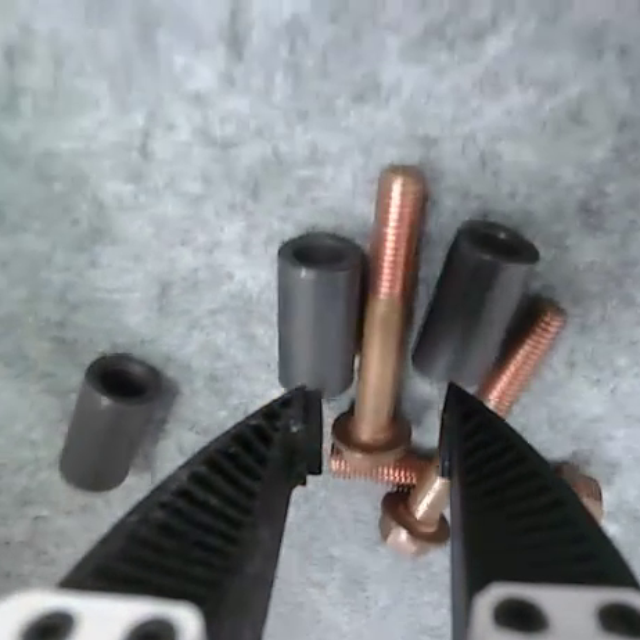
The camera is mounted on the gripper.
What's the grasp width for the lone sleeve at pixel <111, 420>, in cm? Approx. 1.8 centimetres.
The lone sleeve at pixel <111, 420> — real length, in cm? Approx. 3.6 centimetres.
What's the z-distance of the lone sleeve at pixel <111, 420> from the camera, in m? Approx. 0.144 metres.
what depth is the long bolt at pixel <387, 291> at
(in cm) Approx. 13.4 centimetres.
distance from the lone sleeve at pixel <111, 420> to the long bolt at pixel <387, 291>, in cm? Approx. 7.0 centimetres.
